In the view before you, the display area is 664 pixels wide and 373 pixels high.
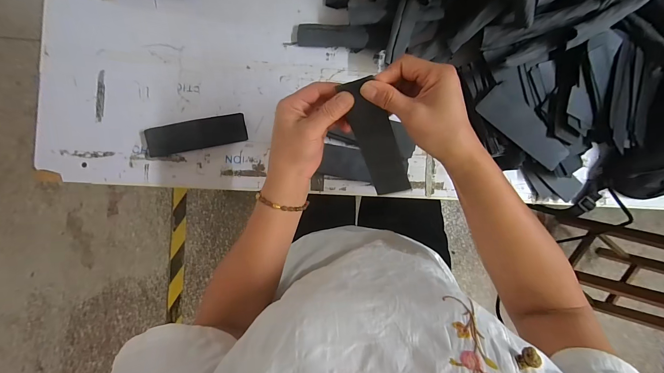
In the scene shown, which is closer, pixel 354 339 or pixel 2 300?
pixel 354 339

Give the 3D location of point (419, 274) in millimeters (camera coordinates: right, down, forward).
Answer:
(90, 90, 297)

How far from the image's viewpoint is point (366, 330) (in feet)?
0.754

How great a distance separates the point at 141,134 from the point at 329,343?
0.428 meters

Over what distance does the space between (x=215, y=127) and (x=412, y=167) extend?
329 mm

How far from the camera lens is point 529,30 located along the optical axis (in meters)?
0.425

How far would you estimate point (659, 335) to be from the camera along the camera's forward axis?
1.294m

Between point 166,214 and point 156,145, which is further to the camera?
point 166,214

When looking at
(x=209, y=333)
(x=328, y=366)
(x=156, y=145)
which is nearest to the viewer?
(x=328, y=366)

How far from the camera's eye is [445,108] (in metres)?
0.273

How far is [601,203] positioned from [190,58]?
0.753m

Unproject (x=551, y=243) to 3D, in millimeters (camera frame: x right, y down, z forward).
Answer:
(234, 60, 310)

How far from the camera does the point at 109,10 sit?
1.506 ft

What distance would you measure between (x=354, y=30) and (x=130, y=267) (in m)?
1.267

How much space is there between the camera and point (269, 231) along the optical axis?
1.111 feet

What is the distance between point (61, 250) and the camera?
3.933 feet

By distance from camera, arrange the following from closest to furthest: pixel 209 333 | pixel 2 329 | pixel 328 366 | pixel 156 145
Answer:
1. pixel 328 366
2. pixel 209 333
3. pixel 156 145
4. pixel 2 329

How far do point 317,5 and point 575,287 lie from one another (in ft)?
1.723

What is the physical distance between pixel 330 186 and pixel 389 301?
10.19 inches

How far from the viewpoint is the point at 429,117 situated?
277 mm

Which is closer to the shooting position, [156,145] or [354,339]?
[354,339]

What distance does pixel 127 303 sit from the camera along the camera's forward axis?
3.918ft

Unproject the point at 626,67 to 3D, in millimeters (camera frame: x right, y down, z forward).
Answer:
(474, -191, 468)
